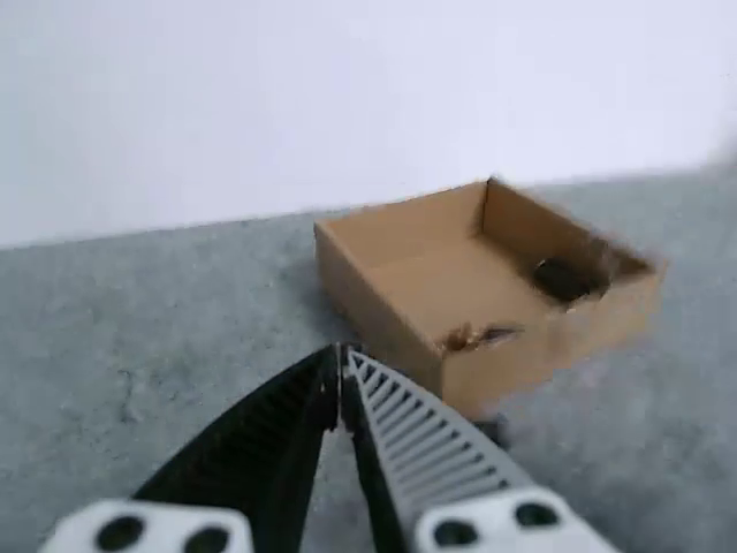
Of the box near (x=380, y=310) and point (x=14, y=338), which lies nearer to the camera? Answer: The box near (x=380, y=310).
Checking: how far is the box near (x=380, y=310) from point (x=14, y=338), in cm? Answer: Around 24.5 cm.
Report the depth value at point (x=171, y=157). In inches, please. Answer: Around 16.9 in.
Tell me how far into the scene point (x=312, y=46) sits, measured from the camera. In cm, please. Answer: Around 40.3 cm.
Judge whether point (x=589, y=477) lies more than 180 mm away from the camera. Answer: Yes.
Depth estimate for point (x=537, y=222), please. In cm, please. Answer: Around 36.6 cm.
